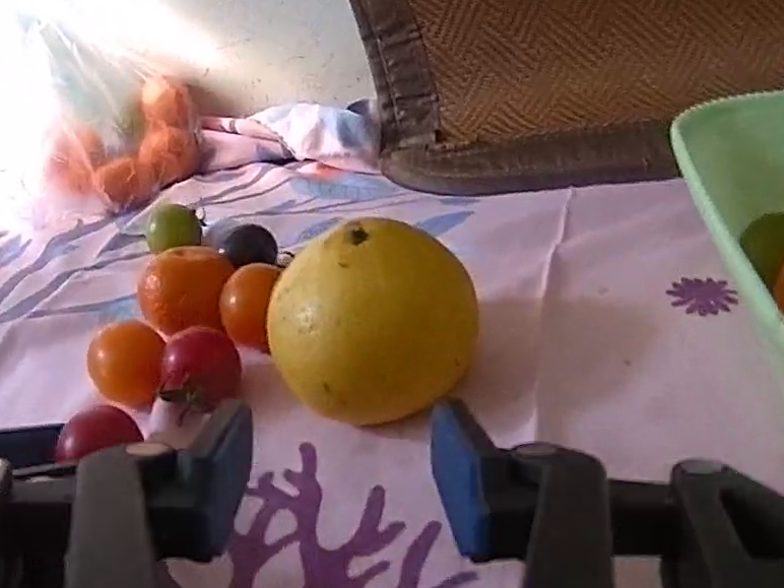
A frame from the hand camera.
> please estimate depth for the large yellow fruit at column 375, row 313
205mm.
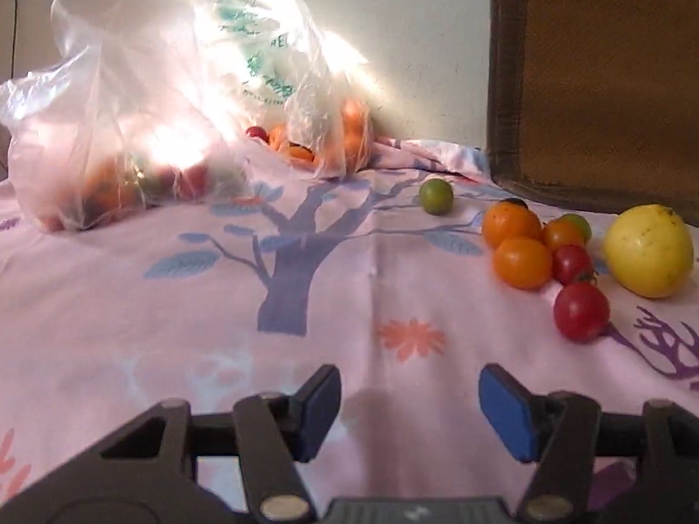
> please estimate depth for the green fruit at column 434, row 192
341mm.
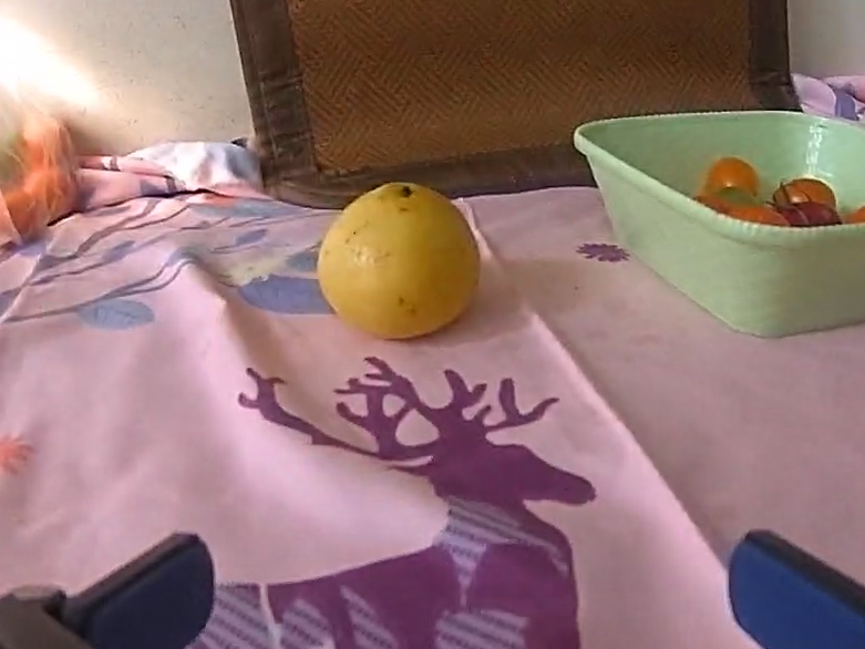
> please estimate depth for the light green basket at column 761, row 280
302mm.
